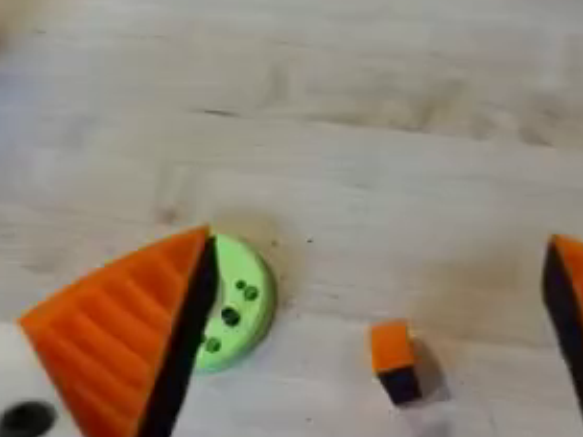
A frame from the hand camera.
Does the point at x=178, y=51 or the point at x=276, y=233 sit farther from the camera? The point at x=178, y=51.
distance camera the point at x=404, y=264 18.8 inches.
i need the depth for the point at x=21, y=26 25.2 inches.
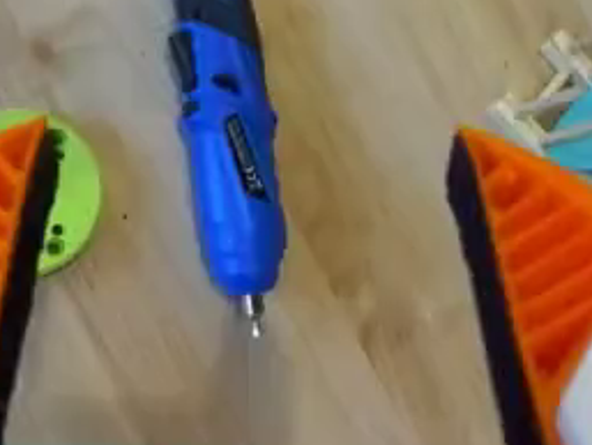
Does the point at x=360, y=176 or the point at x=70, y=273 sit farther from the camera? The point at x=360, y=176.
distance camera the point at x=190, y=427 18.4 inches.
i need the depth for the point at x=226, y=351 19.0 inches.
